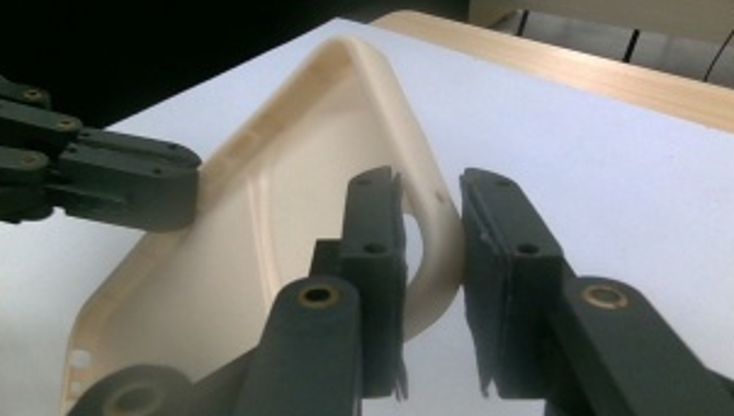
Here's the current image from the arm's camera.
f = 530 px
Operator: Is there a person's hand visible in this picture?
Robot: No, there is no human hand in view.
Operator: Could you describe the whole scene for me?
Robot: A dark two-jawed gripper reaches in from the bottom, with its jaws on either side of the rim of a cream-coloured, hollow case. Another dark gripper touches the case from the left. Below is a white surface, with a light wooden edge and a dark area in the background.
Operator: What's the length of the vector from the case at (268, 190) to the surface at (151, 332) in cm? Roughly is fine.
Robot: About 8 cm
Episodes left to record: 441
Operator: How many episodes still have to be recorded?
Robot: 441 episodes
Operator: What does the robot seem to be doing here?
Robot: Gripping a cream-coloured case
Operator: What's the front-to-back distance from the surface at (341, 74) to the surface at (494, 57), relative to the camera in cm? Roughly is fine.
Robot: About 33 cm
